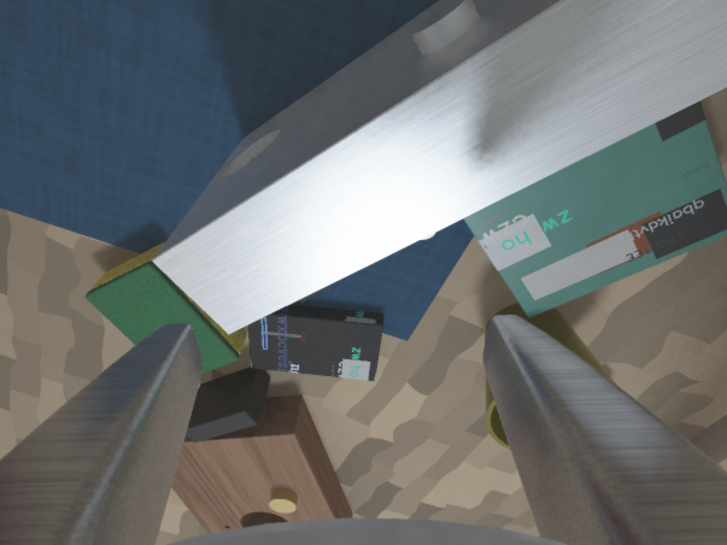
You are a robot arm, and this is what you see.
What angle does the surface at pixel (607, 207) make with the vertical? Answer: Approximately 90°
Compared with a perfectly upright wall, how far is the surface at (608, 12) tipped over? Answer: Approximately 90°
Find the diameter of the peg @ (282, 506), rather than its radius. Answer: Approximately 1.0 inches
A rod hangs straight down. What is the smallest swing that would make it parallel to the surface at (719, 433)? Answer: Approximately 90°
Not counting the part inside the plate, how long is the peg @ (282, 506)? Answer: Approximately 0.4 inches
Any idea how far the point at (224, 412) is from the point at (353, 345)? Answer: Approximately 4.7 inches
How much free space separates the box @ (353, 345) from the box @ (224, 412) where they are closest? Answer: Approximately 0.3 inches
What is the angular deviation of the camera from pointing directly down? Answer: Approximately 36°
